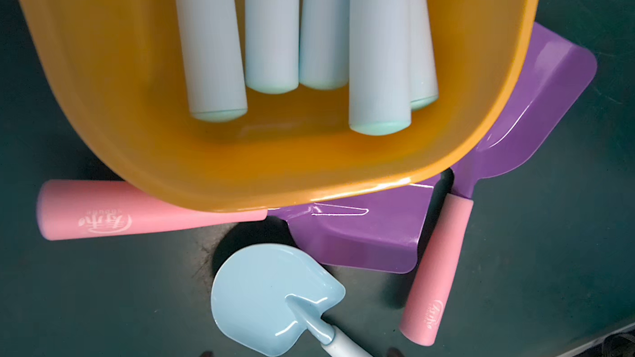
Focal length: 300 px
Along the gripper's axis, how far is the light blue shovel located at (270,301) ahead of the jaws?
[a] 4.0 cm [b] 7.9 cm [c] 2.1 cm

b

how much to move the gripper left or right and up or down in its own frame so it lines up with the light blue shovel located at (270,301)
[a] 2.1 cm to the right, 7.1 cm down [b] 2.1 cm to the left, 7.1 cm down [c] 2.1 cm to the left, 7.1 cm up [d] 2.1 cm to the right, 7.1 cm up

b

